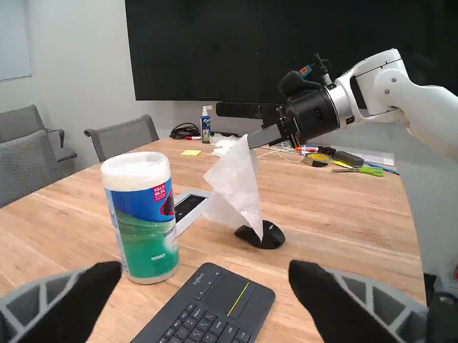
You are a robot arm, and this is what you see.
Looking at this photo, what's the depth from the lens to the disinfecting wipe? about 35 cm
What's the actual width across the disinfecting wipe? about 10 cm
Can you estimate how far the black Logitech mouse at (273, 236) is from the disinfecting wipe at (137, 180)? about 30 cm
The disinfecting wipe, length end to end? about 22 cm
